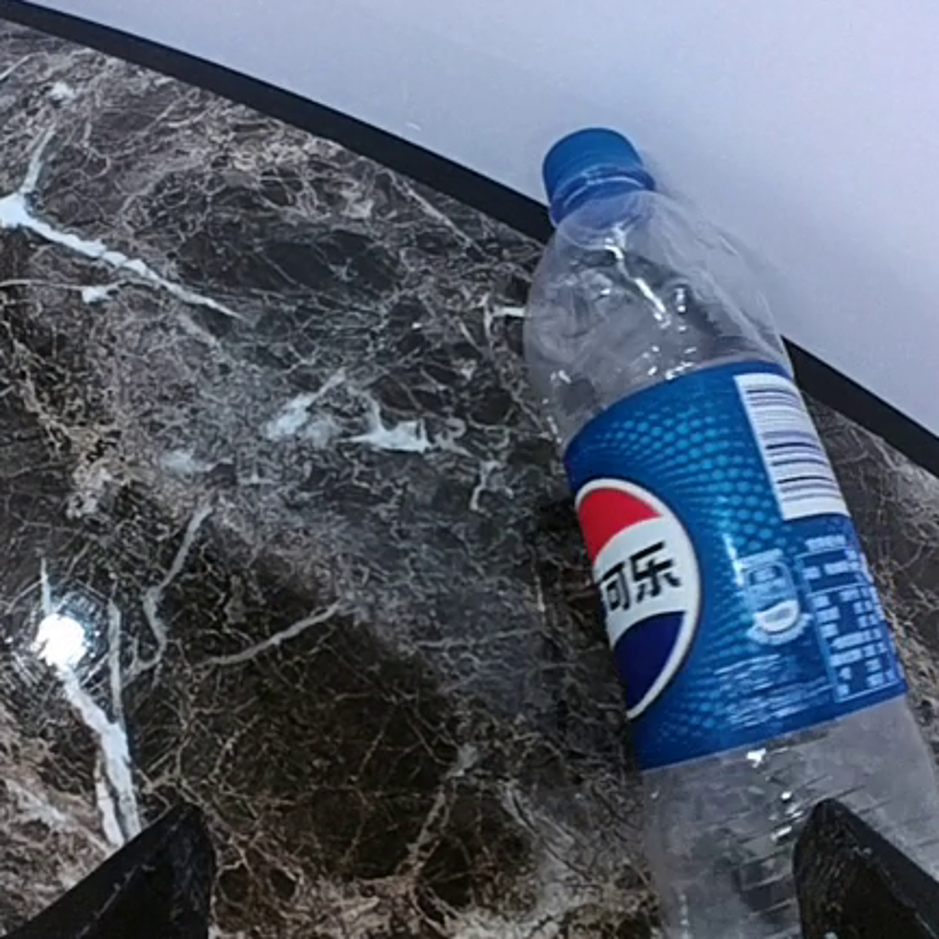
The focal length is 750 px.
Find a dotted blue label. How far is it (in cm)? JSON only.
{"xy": [747, 629], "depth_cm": 12.6}
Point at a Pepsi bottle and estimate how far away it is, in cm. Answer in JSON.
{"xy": [762, 673], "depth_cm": 12.3}
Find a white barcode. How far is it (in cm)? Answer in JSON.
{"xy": [790, 445], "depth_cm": 14.0}
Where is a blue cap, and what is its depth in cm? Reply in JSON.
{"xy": [593, 163], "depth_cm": 19.5}
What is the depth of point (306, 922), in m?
0.141
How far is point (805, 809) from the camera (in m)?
0.112
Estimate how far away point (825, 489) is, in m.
0.138
